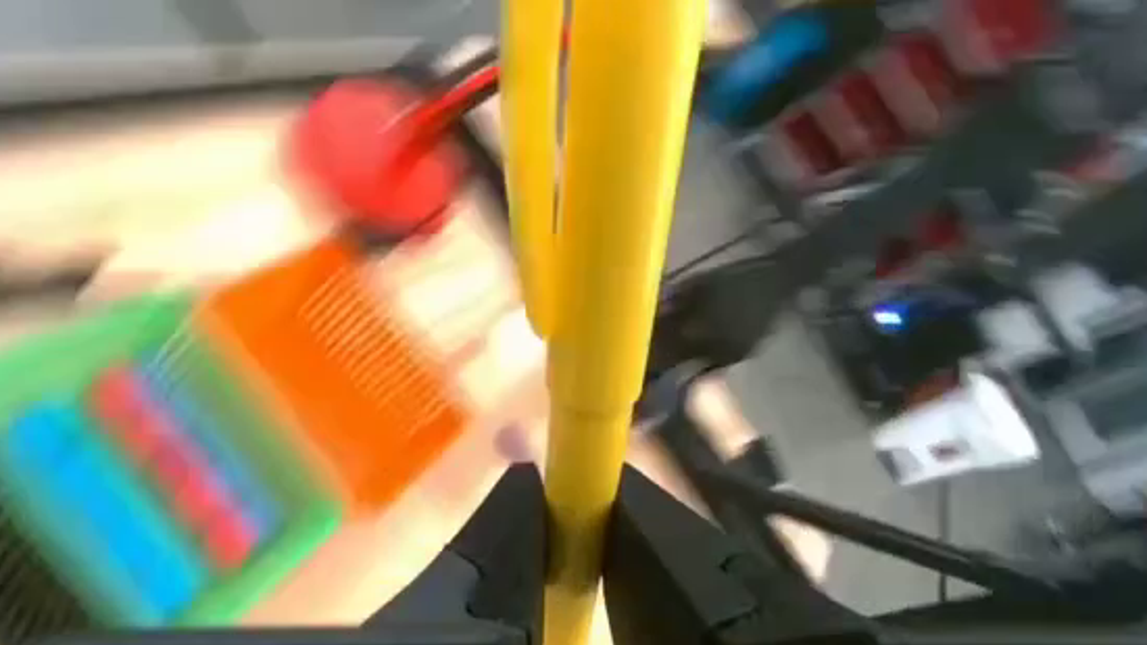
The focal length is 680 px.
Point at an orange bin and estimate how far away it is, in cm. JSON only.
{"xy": [297, 324], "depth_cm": 46.0}
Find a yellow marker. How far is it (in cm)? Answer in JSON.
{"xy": [637, 38], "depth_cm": 5.2}
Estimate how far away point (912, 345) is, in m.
3.521
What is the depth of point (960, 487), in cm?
406.0
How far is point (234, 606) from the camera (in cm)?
30.7
